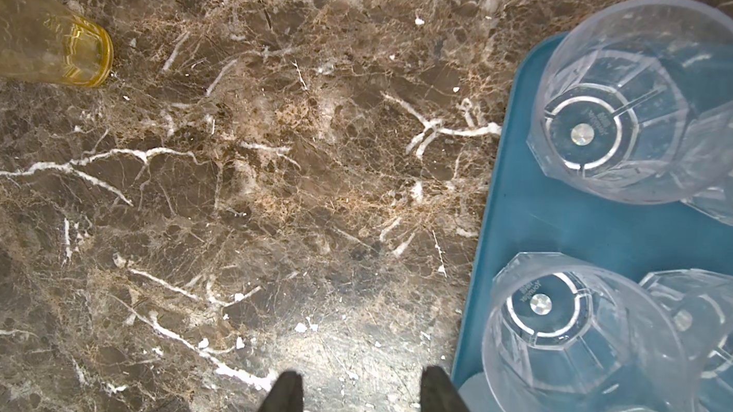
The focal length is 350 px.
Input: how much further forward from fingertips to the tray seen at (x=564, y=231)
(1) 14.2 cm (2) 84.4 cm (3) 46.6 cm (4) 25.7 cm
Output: 1
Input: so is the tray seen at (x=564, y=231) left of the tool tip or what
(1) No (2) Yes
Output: 1
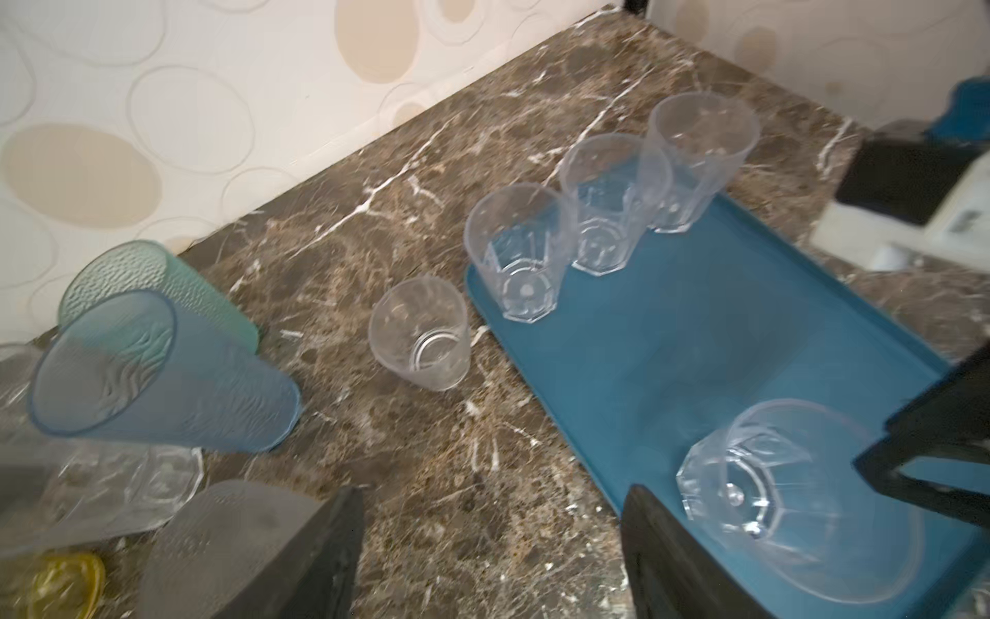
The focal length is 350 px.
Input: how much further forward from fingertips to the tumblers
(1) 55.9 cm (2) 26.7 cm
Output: 2
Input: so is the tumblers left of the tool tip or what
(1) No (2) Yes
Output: 1
